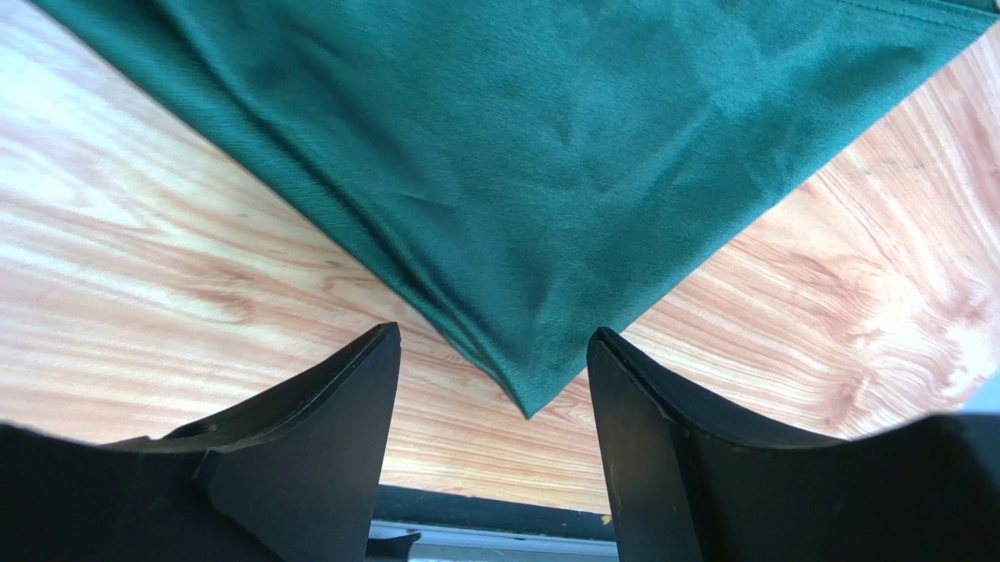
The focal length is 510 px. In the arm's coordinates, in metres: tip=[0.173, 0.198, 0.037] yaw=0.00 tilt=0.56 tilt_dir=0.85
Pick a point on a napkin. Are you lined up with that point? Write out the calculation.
Napkin: pixel (528, 152)
Spot straight below the gripper: (463, 297)
Offset right in the image: about 0.024 m
Offset up in the image: about 0.047 m
Image right, in the arm's axes = (cos(yaw), sin(yaw)) = (cos(0.00), sin(0.00)) = (1.000, 0.000)
Image up, in the arm's axes = (-sin(yaw), cos(yaw)) = (0.000, 1.000)
Move = offset right * image right + offset up * image up = 0.024 * (1.000, 0.000) + 0.047 * (0.000, 1.000) = (0.024, 0.047) m
Goal = tip + move = (0.173, 0.198) + (0.024, 0.047) = (0.197, 0.245) m
Distance to move = sqrt(0.024^2 + 0.047^2) = 0.053 m
Lined up (within 0.02 m)? 0.053 >= 0.02, so no
